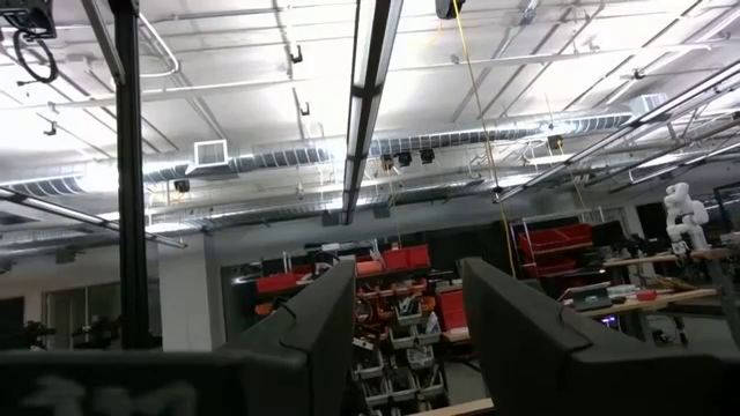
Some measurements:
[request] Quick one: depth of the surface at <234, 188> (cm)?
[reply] 466.3 cm
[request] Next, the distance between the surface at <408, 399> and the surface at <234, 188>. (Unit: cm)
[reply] 341.0 cm
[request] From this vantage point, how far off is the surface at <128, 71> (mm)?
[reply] 822 mm
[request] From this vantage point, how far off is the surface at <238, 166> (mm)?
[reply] 3847 mm
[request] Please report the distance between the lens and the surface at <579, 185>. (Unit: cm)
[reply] 496.9 cm
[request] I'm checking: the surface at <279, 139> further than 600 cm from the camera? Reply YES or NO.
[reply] NO
